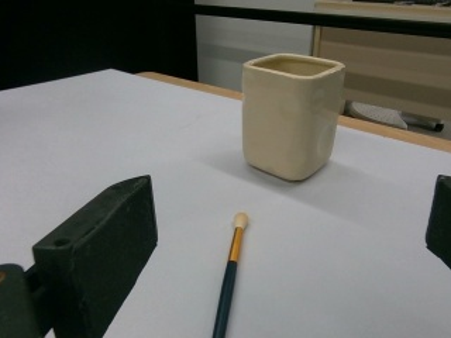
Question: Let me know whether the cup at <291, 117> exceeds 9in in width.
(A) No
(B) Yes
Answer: A

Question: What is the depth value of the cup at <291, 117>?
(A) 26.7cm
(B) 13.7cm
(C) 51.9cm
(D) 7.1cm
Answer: A

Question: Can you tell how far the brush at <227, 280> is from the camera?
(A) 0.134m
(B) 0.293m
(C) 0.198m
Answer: C

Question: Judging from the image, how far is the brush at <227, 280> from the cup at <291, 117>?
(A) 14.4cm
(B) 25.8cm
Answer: A

